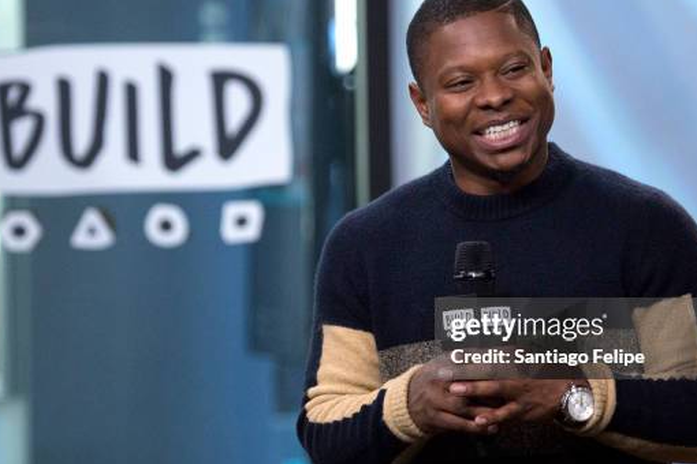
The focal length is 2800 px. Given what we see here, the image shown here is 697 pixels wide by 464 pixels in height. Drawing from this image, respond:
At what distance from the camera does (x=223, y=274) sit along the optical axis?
325 inches

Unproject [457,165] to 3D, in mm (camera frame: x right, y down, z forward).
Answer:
(174, -106, 4480)

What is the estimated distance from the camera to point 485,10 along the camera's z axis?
168 inches

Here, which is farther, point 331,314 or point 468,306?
point 331,314

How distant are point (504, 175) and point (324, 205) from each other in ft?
13.3

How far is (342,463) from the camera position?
4.38 m

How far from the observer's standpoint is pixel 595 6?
735cm

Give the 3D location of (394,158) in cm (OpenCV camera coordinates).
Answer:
(14, -22, 830)

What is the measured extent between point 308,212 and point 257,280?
0.25 meters

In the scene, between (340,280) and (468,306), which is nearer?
(468,306)

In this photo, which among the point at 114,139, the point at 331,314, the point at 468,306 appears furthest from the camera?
the point at 114,139

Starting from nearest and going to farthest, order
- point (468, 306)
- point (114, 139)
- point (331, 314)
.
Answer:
point (468, 306), point (331, 314), point (114, 139)

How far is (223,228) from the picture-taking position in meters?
8.24

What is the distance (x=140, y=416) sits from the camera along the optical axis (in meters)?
8.25

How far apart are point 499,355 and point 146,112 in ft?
14.9

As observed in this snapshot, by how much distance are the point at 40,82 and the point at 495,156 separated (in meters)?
4.11

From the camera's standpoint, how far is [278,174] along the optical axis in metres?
8.29

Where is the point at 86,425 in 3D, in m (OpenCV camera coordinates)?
(-0.77, 0.57, 8.23)

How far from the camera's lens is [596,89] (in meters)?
7.32

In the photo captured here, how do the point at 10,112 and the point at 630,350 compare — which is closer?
the point at 630,350

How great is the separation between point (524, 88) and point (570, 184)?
26 centimetres

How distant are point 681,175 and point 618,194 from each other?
2.74 m

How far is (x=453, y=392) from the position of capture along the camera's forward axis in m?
3.83
